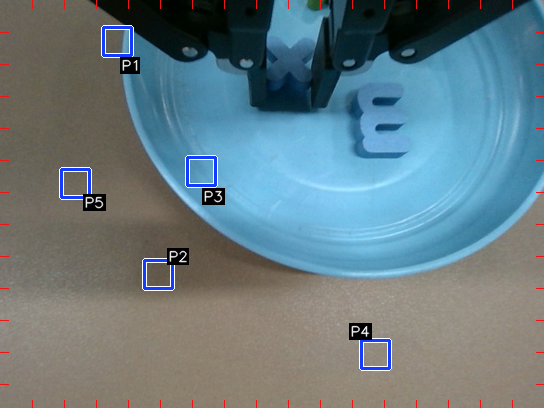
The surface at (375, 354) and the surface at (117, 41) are 0.20 metres apart.
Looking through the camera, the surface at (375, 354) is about 0.14 metres away.
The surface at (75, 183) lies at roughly 0.15 metres from the camera.
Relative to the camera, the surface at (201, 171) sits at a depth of 0.14 metres.
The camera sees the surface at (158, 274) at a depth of 0.15 metres.
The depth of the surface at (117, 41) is 0.17 metres.
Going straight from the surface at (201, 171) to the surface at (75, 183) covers 0.06 metres.
